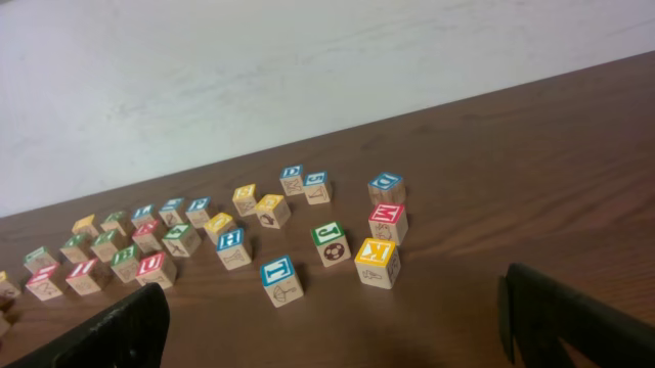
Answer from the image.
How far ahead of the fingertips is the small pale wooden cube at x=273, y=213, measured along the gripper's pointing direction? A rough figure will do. roughly 28 cm
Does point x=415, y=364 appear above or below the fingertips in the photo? below
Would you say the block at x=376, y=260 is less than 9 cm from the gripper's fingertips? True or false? false
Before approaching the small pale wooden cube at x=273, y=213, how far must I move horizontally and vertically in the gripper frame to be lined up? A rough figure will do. 6 cm to the left; 13 cm down
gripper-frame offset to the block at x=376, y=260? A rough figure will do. 4 cm to the right; 11 cm down; 16 cm forward
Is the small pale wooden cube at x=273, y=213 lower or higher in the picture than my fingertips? higher
